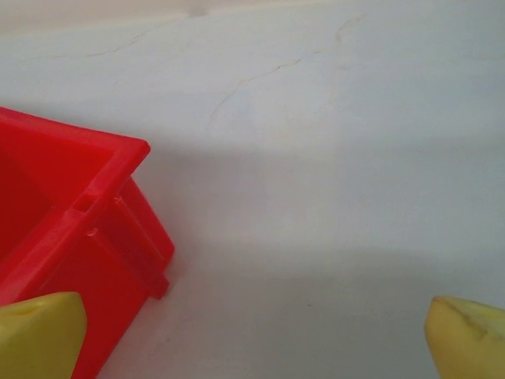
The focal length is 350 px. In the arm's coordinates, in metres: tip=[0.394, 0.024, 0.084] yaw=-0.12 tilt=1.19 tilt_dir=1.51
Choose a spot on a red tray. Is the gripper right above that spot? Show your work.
Red tray: pixel (63, 220)
Spot straight below the gripper: (279, 377)
Error right in the picture ≈ -0.067 m
Error up in the picture ≈ 0.032 m
Picture right, in the arm's axes = (cos(yaw), sin(yaw)) = (cos(-0.12), sin(-0.12)) = (0.993, -0.120)
Picture up, in the arm's axes = (-sin(yaw), cos(yaw)) = (0.120, 0.993)
Move = error right × picture right + error up × picture up = -0.067 × (0.993, -0.120) + 0.032 × (0.120, 0.993) = (-0.063, 0.040) m
Target = tip + move = (0.394, 0.024) + (-0.063, 0.040) = (0.331, 0.064) m
Length of the move = √((-0.063)² + 0.040²) = 0.075 m
Lined up (within 0.02 m)? 0.075 ≥ 0.02, so no
